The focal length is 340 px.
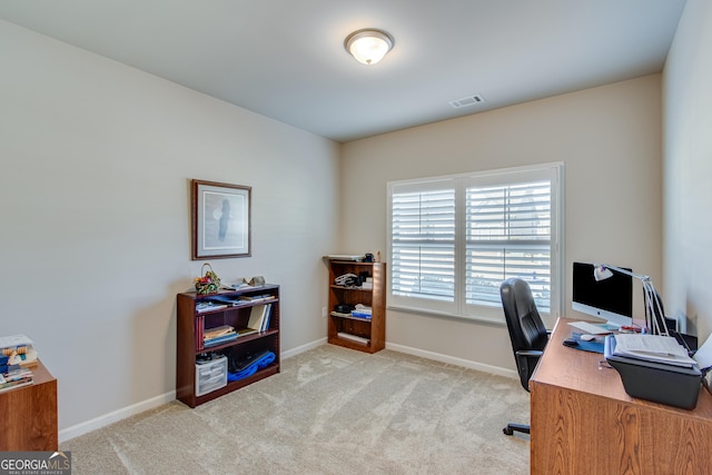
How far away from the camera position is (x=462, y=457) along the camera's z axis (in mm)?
2088

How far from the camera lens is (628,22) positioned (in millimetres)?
2025

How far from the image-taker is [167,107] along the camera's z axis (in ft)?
9.33

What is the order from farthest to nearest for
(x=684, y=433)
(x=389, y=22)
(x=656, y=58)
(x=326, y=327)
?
1. (x=326, y=327)
2. (x=656, y=58)
3. (x=389, y=22)
4. (x=684, y=433)

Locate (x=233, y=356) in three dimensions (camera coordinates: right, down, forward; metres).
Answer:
(-1.18, 1.14, 3.26)

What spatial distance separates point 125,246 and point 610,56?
3788 millimetres

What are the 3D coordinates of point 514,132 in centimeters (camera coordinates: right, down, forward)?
(153, -101, 329)

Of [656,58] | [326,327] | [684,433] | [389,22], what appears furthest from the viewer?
[326,327]

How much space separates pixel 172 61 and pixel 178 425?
266 cm

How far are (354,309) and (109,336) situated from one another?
2.52 metres

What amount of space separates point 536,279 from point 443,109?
186 centimetres

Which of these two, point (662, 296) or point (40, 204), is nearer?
point (40, 204)

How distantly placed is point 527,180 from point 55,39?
380 cm

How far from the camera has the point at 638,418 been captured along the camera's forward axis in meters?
1.18

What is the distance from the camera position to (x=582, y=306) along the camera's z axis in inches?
99.0

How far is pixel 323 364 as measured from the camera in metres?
3.62

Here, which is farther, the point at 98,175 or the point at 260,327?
the point at 260,327

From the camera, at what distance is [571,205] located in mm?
3000

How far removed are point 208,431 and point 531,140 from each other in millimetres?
3591

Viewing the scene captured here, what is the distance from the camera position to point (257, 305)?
3.29m

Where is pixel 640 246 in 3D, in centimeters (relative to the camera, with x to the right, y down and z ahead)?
(226, 7, 271)

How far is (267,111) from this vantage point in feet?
11.5

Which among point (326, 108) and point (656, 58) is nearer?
point (656, 58)
